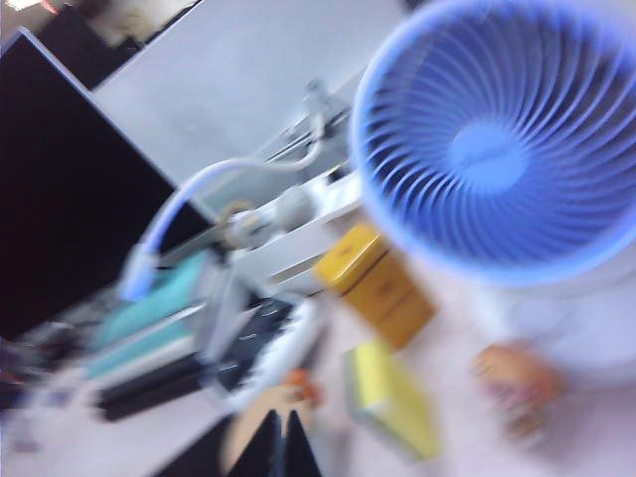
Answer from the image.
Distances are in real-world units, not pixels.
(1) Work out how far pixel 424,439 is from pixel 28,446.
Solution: 38.5 in
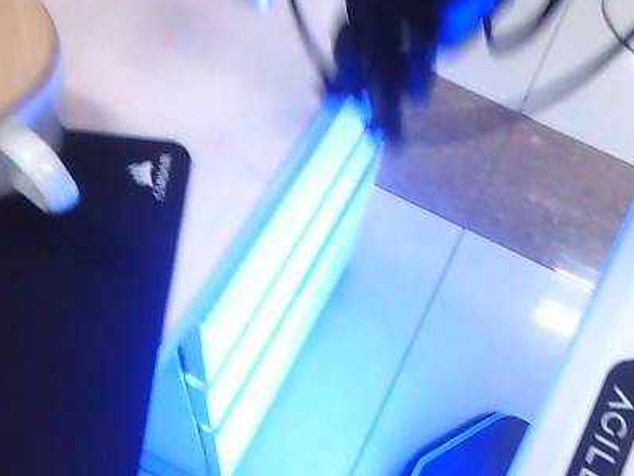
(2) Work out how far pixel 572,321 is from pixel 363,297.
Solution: 14.2 in
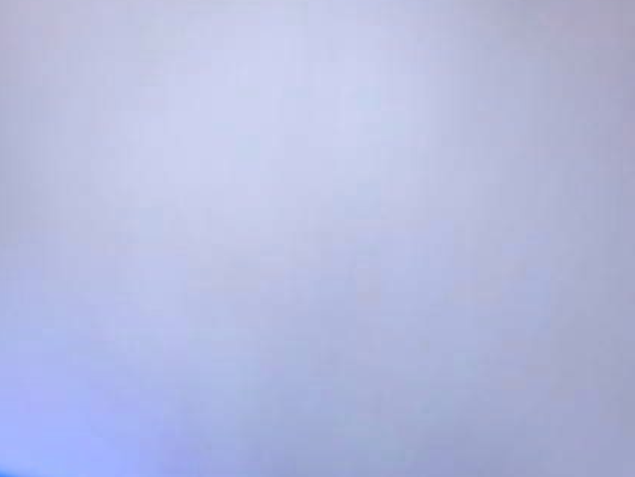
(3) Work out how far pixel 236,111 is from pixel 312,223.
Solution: 1.0 in
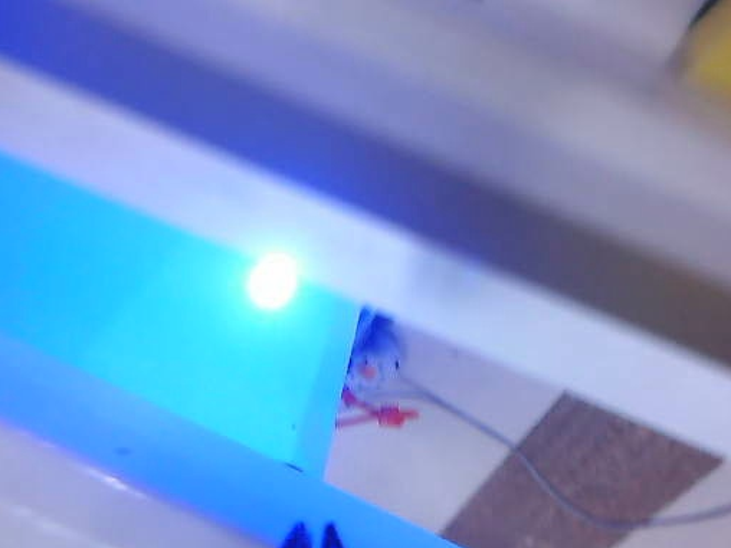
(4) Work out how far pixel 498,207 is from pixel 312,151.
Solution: 1.6 in
